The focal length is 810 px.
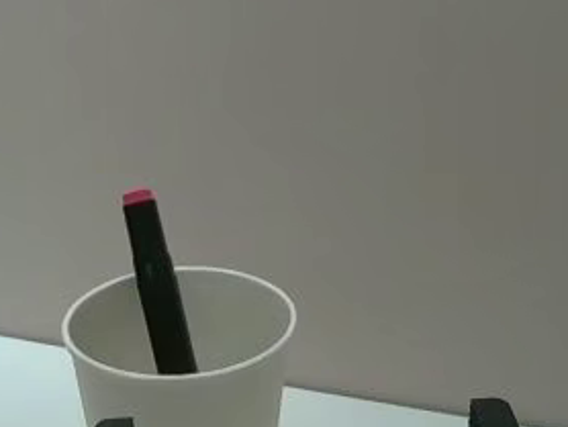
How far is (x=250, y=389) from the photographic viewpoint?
282 millimetres

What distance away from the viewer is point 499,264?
40.5 centimetres

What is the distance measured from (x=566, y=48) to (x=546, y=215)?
8.1cm

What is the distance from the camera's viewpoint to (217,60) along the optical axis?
1.356 ft

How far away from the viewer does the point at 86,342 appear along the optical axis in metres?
0.31

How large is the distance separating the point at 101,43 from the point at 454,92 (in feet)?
0.62

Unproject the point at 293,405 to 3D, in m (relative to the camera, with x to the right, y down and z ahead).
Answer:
(0.005, 0.107, 0.448)

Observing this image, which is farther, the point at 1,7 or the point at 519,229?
the point at 1,7

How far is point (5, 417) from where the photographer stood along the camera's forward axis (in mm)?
434

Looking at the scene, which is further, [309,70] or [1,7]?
[1,7]

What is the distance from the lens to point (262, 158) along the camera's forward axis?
42.4 cm

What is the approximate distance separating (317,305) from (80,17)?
0.20m

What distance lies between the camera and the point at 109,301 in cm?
32.8

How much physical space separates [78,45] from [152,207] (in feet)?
0.48

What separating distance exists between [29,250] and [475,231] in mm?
266

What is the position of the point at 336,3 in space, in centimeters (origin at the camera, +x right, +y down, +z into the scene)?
(2.5, -10.1, 38.5)

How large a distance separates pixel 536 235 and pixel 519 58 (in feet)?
0.29

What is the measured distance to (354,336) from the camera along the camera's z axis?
443mm

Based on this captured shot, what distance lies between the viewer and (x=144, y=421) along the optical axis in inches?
10.81

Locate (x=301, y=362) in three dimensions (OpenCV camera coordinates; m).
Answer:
(0.010, 0.085, 0.459)
